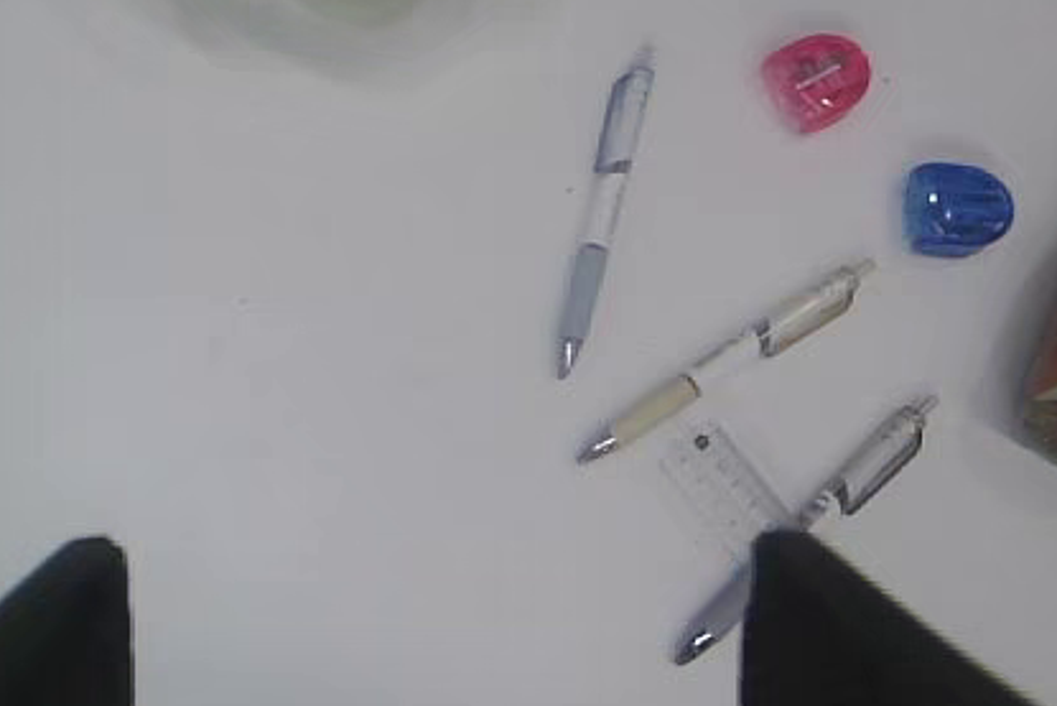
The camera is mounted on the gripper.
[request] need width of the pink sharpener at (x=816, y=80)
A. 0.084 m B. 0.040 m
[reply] B
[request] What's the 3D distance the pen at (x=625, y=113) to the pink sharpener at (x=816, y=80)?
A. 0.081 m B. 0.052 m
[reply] A
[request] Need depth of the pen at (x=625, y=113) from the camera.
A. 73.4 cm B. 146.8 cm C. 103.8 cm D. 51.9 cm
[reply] D
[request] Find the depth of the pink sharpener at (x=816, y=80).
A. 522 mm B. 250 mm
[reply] A
